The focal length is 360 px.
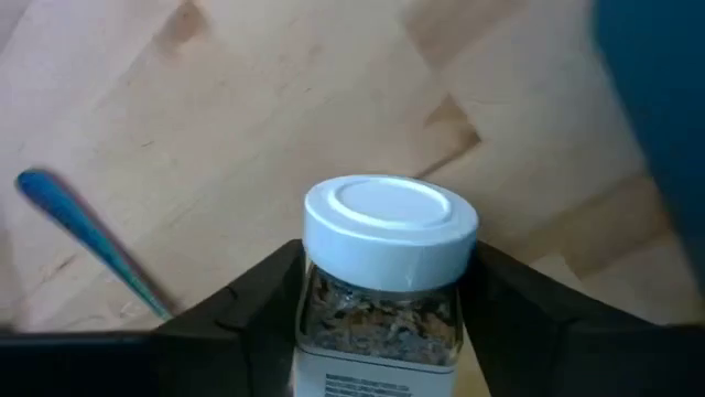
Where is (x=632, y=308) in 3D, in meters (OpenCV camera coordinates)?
(0.092, 0.036, 0.116)

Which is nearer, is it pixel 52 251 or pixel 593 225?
pixel 593 225

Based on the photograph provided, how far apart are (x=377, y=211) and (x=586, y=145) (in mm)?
64

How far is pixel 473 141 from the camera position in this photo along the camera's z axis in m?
0.106

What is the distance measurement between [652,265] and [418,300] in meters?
0.081

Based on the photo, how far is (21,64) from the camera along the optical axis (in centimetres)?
12.3

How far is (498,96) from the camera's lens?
10.0cm

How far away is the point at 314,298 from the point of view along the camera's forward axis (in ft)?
0.290

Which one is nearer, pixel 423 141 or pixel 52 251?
pixel 423 141

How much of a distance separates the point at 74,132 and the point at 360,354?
0.418ft

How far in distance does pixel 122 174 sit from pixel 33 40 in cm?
5.1

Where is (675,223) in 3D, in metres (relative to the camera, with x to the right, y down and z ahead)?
(0.094, 0.008, 0.103)

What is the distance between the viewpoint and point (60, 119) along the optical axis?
128mm

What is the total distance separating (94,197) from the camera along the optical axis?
13.8 cm

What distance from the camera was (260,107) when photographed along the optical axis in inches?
4.47

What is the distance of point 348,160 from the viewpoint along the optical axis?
0.376ft

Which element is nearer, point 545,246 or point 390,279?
point 390,279

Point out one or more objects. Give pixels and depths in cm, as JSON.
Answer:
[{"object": "white-lidded jar", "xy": [384, 280], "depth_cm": 8.0}]
